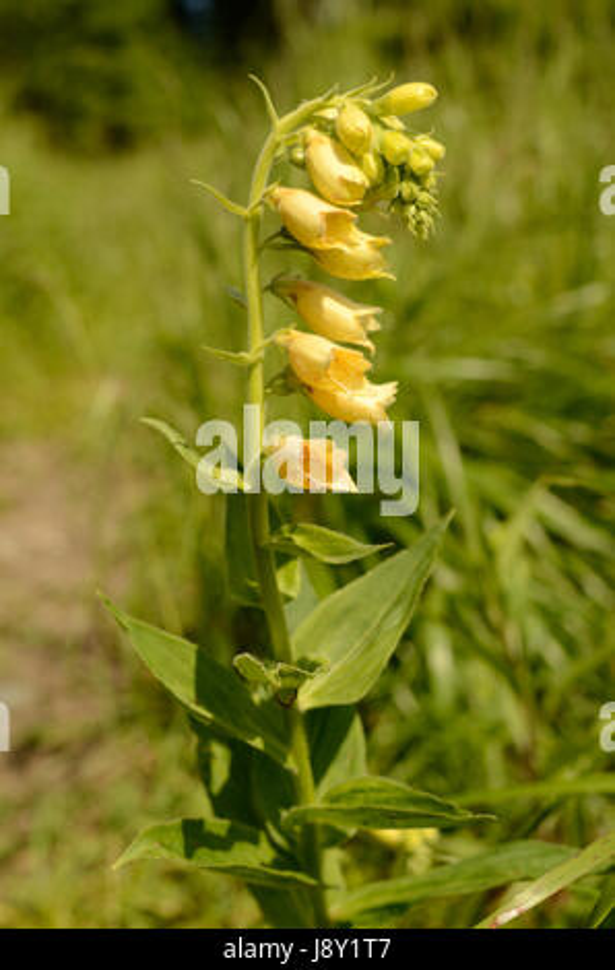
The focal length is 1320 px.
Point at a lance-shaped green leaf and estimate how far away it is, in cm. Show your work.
Position in the image: (455, 878)
Edges: (335, 909), (572, 849)
Span in the image = √((572 − 335)² + (909 − 849)²) = 244 px
True span ≈ 9.0 cm
Depth = focal length × true span ÷ span in the image = 1320 × 9.0 ÷ 244 = 48.7 cm
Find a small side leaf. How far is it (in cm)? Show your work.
Position in the image: (380, 807)
Edges: (292, 810), (490, 816)
Span in the image = √((490 − 292)² + (816 − 810)²) = 198 px
True span ≈ 6.8 cm
Depth = focal length × true span ÷ span in the image = 1320 × 6.8 ÷ 198 = 45.3 cm
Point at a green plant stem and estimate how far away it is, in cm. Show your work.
Position in the image: (263, 500)
Edges: (269, 135), (318, 921)
Span in the image = √((318 − 269)² + (921 − 135)²) = 788 px
True span ≈ 27.9 cm
Depth = focal length × true span ÷ span in the image = 1320 × 27.9 ÷ 788 = 46.7 cm
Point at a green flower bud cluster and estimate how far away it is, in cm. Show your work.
Position in the image: (391, 151)
Edges: (360, 95), (432, 230)
Span in the image = √((432 − 360)² + (230 − 95)²) = 153 px
True span ≈ 4.9 cm
Depth = focal length × true span ÷ span in the image = 1320 × 4.9 ÷ 153 = 42.3 cm
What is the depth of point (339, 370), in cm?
44.1
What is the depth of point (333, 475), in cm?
44.0
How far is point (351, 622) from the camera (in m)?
0.495
